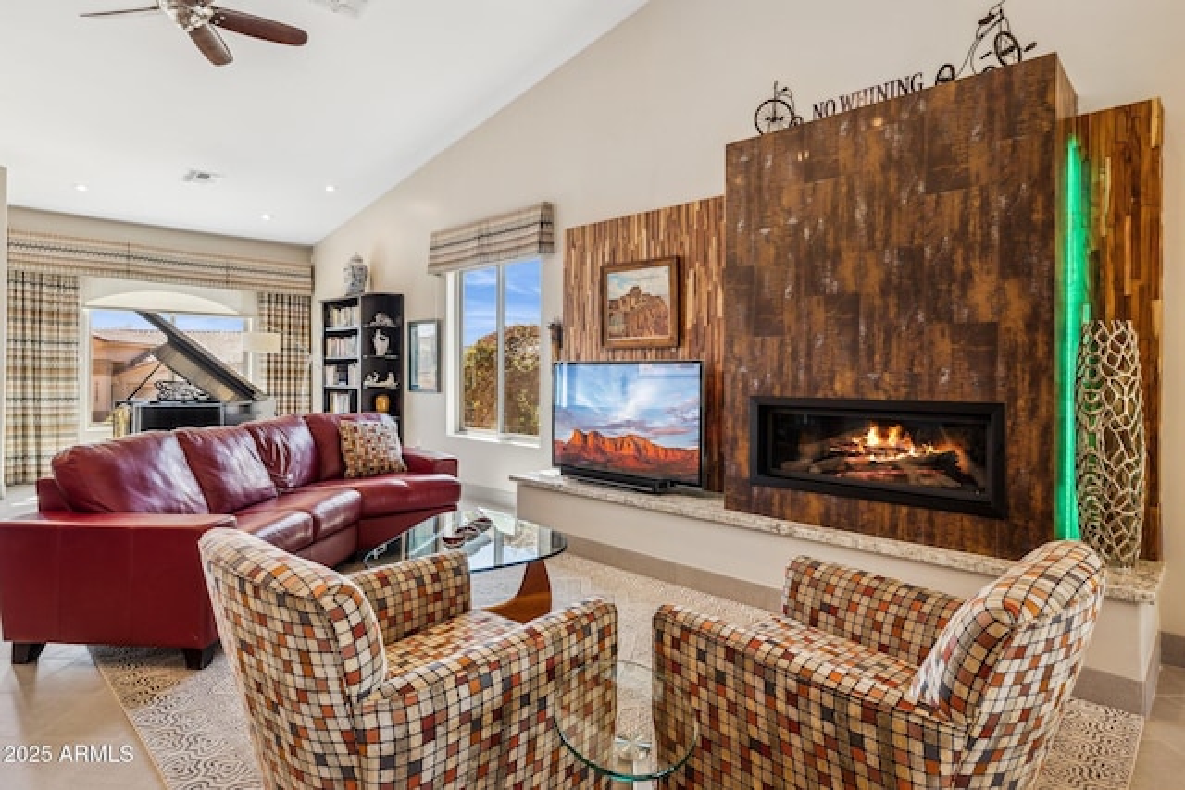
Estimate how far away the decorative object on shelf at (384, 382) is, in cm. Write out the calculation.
Endpoints: (362, 383), (399, 383)
Real span ≈ 38.9 cm
Span in pixels = 399 − 362 = 37 px
Focal length ≈ 670 px
Depth = focal length × real span ÷ span in pixels = 670 × 38.9 ÷ 37 = 704.4 cm
